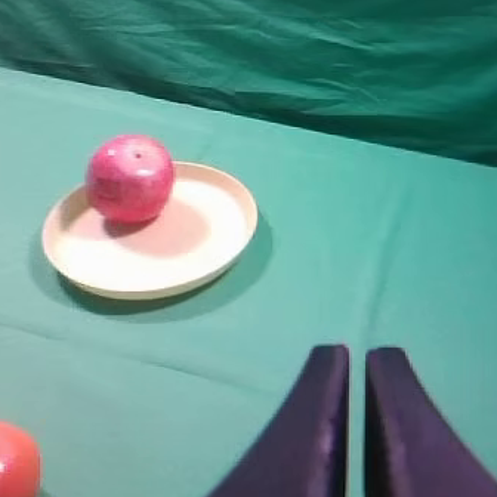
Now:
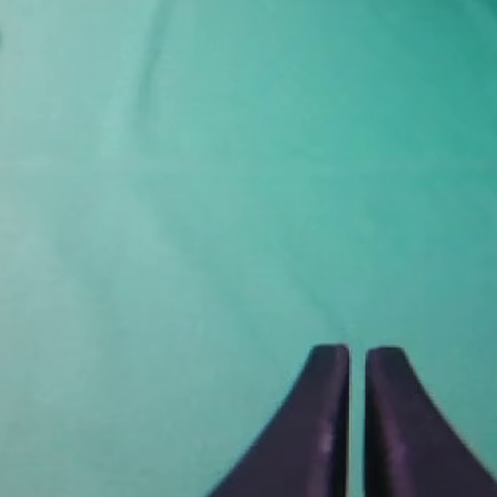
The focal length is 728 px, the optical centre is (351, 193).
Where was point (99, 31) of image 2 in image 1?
[345, 249]
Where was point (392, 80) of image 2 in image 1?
out of view
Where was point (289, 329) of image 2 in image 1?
out of view
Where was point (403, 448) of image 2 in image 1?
on the gripper
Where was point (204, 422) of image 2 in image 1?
out of view
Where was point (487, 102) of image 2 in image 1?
out of view
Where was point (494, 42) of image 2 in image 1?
out of view
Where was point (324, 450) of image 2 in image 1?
on the gripper
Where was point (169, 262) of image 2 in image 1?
out of view
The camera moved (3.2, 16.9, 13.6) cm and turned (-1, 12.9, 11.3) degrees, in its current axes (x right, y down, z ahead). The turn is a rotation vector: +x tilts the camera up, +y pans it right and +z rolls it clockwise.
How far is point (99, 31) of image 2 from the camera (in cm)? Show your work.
Match in image 1: (345, 249)
Lens distortion: small
Corrected for the turn = (345, 249) rotated by (1, -12.9, -11.3) degrees = (189, 254)
Parallax in y = 254 − 31 = 223 px
Pixels from centre = 254 − 193 = 61 px
Depth = (focal length × move down − pixels from centre × move ahead) ÷ parallax = (728 × 16.9 − 61 × 13.6) ÷ 223 = (12303.2 − 829.6) ÷ 223 = 11473.6 ÷ 223 = 51.5 cm
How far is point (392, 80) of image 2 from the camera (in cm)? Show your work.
Match in image 1: out of view, so can't triangulate
Estimated depth ≈ 46.7 cm
